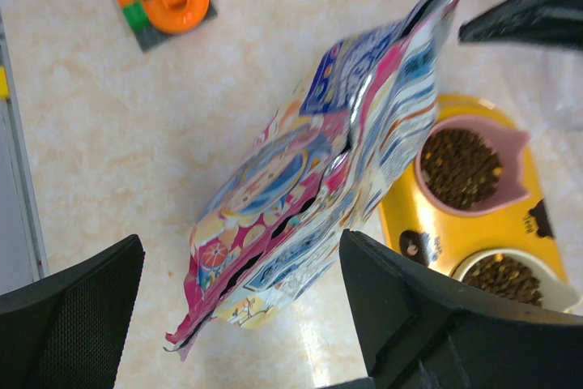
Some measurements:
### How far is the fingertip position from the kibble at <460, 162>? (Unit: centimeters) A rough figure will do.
41 cm

